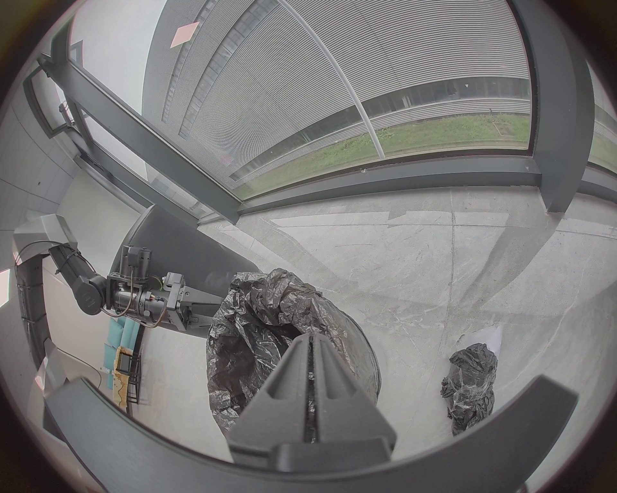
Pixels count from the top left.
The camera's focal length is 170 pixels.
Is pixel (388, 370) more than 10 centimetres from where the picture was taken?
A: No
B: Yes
B
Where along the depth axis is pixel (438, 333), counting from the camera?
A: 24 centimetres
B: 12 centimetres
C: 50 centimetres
A
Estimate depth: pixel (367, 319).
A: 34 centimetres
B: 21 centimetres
A
